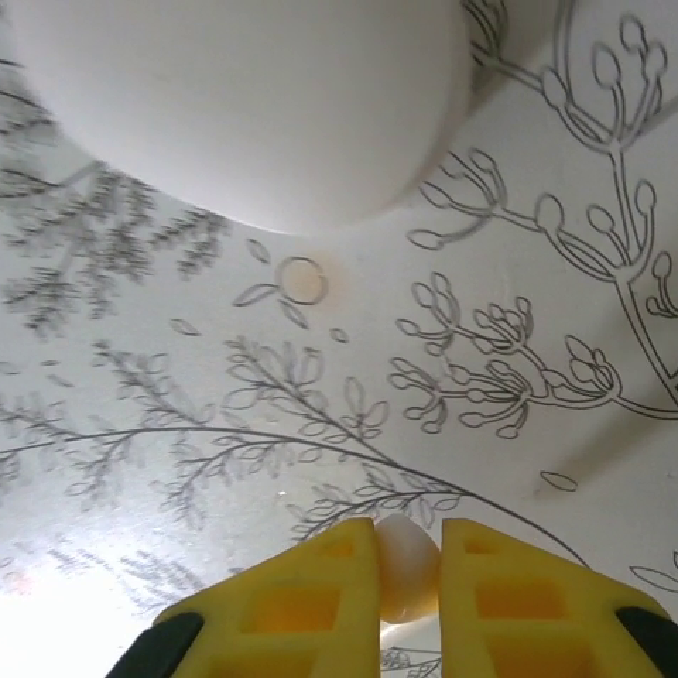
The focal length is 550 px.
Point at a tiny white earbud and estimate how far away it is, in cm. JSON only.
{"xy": [406, 568], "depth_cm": 9.0}
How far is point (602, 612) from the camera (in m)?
0.062
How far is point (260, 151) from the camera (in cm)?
6.6
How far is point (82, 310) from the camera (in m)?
0.113
